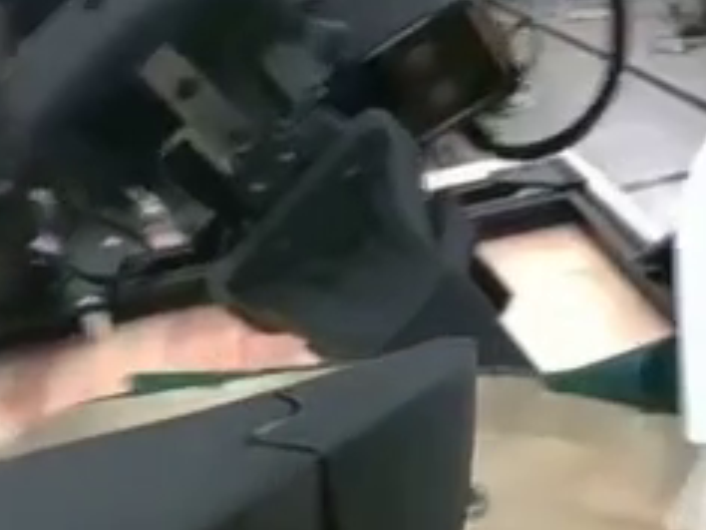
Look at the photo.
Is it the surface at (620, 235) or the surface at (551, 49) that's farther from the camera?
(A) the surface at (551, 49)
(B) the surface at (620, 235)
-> (A)
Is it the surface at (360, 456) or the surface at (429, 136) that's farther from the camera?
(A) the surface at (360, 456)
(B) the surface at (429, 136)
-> (B)
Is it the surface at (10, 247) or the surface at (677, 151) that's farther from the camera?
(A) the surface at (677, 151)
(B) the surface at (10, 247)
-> (A)
